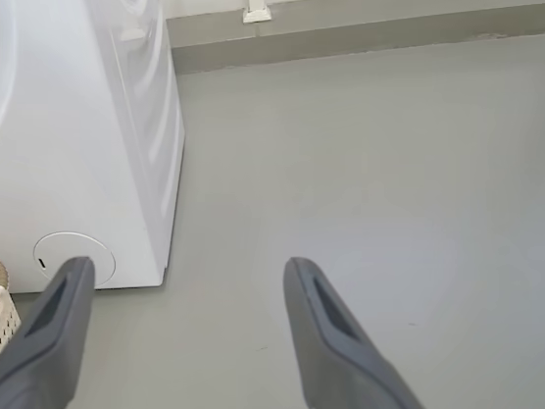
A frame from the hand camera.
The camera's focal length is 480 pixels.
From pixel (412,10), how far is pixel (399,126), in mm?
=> 440 mm.
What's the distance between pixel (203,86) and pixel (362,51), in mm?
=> 396 mm.
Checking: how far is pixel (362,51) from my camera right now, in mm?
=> 1244 mm.
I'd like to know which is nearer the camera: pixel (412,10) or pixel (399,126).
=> Pixel (399,126).
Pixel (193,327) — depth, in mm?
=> 609 mm.
